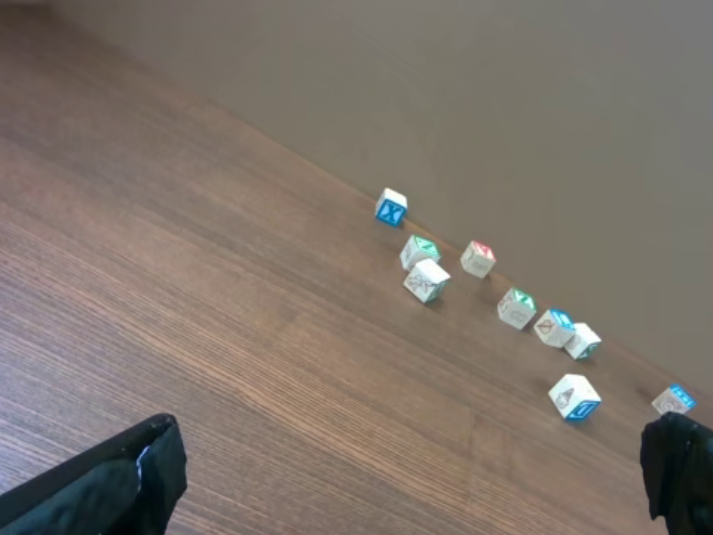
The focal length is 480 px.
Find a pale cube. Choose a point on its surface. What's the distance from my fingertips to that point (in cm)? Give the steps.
Where the fingertips would meet: at (416, 439), depth ≈ 9.5 cm
Pale cube: at (425, 281), depth ≈ 47.6 cm
Forward = object depth − fingertip depth = 47.6 − 9.5 = 38.1 cm
Right of the fingertips ≈ 0.5 cm
Down from the fingertips ≈ -2.1 cm
Distance = √(forward² + right² + down²) = √(38.1² + 0.5² + (-2.1)²) = 38.2 cm
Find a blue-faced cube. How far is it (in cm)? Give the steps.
Pixel: (574, 394)
Edge pixels: (561, 379), (587, 416)
Apparent size = √((587 − 561)² + (416 − 379)²) = 45 px
Real size ≈ 4.1 cm
Distance = focal length × real size ÷ apparent size = 480 × 4.1 ÷ 45 = 43.7 cm
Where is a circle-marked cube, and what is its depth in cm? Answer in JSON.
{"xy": [554, 327], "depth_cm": 54.6}
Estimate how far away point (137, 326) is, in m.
0.291
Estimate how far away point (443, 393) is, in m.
0.391
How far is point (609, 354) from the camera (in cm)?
62.8
